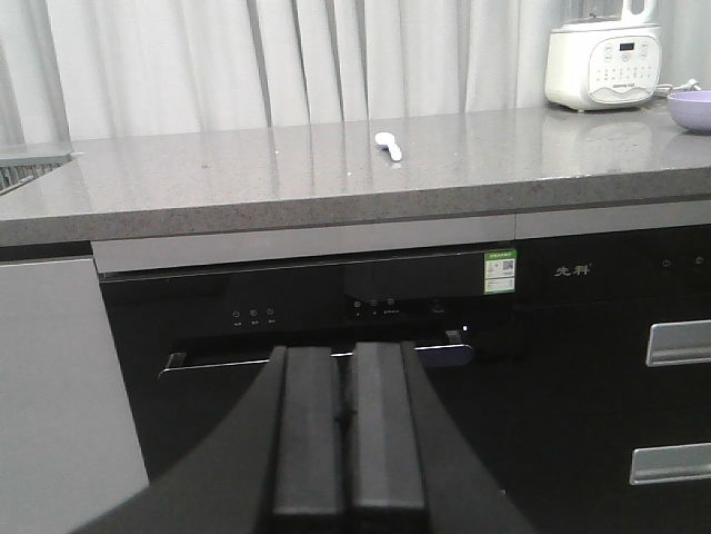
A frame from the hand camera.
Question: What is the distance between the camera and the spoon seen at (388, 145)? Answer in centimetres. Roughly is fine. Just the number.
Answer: 95

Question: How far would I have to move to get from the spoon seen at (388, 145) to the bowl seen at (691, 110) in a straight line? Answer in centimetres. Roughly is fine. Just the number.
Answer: 49

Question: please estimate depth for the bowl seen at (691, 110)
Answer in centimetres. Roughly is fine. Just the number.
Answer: 88

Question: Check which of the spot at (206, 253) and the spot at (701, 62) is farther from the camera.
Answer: spot at (701, 62)

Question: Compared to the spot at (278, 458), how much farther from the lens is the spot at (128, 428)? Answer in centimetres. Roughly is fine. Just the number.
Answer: 78

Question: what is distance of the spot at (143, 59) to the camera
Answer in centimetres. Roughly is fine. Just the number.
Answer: 130

